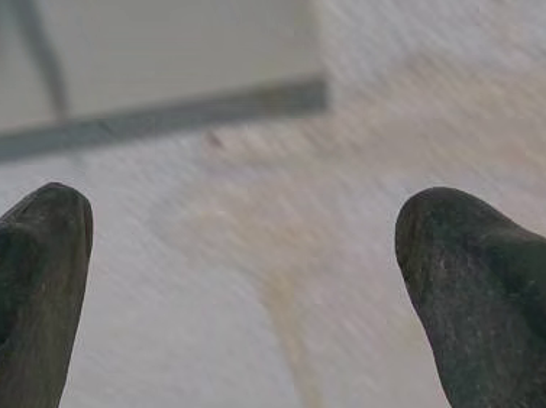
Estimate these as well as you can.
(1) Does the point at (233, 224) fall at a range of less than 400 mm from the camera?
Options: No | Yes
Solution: Yes
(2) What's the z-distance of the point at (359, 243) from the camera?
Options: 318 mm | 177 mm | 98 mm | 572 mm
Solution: 177 mm
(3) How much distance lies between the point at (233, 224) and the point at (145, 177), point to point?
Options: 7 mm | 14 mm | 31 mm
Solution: 31 mm
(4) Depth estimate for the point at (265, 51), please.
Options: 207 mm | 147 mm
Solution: 147 mm
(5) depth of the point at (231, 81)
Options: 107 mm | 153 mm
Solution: 153 mm
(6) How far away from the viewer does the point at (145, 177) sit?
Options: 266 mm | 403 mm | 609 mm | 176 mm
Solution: 176 mm
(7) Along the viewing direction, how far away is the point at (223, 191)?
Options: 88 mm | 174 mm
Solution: 174 mm
